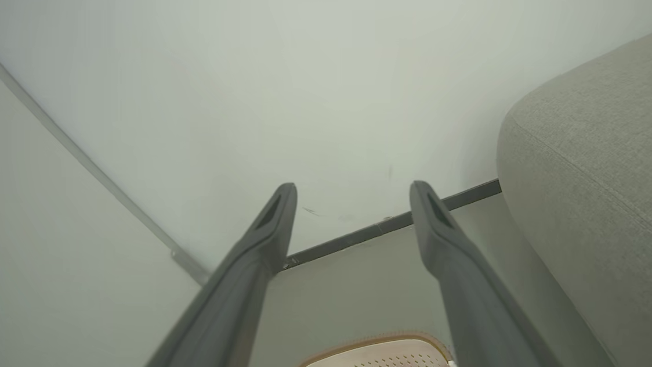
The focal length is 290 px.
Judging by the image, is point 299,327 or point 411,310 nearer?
point 411,310

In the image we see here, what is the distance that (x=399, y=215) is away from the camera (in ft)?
2.849

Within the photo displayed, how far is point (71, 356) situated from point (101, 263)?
0.242 m

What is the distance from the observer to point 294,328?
0.799 meters

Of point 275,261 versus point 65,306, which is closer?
point 275,261

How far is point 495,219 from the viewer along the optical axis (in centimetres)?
73.3

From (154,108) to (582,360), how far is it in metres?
1.067

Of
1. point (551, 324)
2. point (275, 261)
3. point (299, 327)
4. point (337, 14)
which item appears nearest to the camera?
point (275, 261)

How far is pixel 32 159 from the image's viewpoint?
0.775 m

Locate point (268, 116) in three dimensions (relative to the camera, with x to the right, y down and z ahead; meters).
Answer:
(-0.144, -0.174, 0.758)

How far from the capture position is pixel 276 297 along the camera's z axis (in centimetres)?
94.4

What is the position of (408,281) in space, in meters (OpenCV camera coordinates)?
(0.218, 0.254, 0.727)

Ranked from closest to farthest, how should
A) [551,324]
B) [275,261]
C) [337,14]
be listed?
1. [275,261]
2. [551,324]
3. [337,14]

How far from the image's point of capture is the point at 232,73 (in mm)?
715

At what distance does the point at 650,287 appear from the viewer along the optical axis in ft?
0.692

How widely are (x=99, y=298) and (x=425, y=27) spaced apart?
104.2 cm

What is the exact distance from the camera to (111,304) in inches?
30.44

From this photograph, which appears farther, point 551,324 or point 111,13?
point 111,13

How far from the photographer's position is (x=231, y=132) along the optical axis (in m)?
0.794

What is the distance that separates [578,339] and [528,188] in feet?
0.971

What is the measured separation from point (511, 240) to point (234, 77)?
77.8 cm

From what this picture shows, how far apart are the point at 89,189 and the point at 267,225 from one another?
1041 millimetres

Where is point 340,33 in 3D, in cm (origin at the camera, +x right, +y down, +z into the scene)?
(3.5, -32.5, 64.0)
